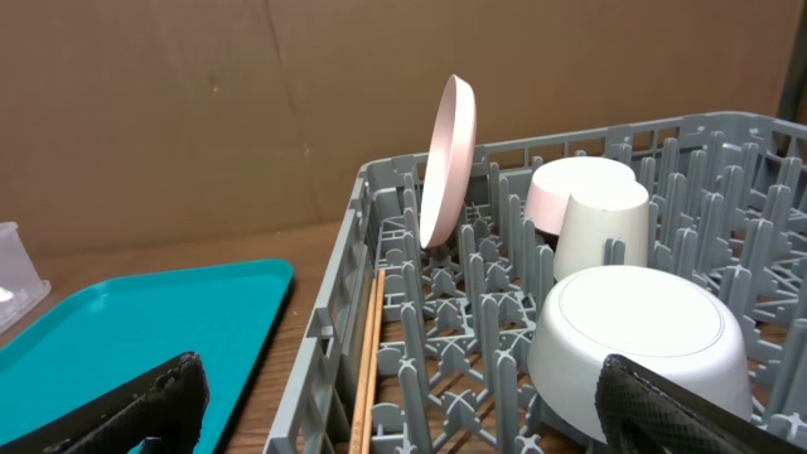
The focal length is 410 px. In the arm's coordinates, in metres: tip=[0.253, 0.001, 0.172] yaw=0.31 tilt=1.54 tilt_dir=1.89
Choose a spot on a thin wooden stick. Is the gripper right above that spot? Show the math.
Thin wooden stick: at (380, 291)
Going straight down, the gripper lands: below the image
Error right in the image ≈ -0.048 m
Error up in the image ≈ 0.270 m
Image right, in the arm's axes = (cos(yaw), sin(yaw)) = (cos(0.31), sin(0.31)) = (0.952, 0.305)
Image up, in the arm's axes = (-sin(yaw), cos(yaw)) = (-0.305, 0.952)
Move = error right × image right + error up × image up = -0.048 × (0.952, 0.305) + 0.270 × (-0.305, 0.952) = (-0.128, 0.242) m
Goal = tip + move = (0.253, 0.001) + (-0.128, 0.242) = (0.125, 0.243) m
Length of the move = √((-0.128)² + 0.242²) = 0.274 m
Lined up (within 0.02 m)? 0.274 ≥ 0.02, so no
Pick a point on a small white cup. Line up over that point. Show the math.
Small white cup: at (607, 207)
Going straight down, the gripper lands: below the image
Error right in the image ≈ 0.144 m
Error up in the image ≈ 0.212 m
Image right, in the arm's axes = (cos(yaw), sin(yaw)) = (cos(0.31), sin(0.31)) = (0.952, 0.305)
Image up, in the arm's axes = (-sin(yaw), cos(yaw)) = (-0.305, 0.952)
Move = error right × image right + error up × image up = 0.144 × (0.952, 0.305) + 0.212 × (-0.305, 0.952) = (0.072, 0.246) m
Goal = tip + move = (0.253, 0.001) + (0.072, 0.246) = (0.325, 0.247) m
Length of the move = √(0.072² + 0.246²) = 0.256 m
Already lined up (within 0.02 m)? 0.256 ≥ 0.02, so no
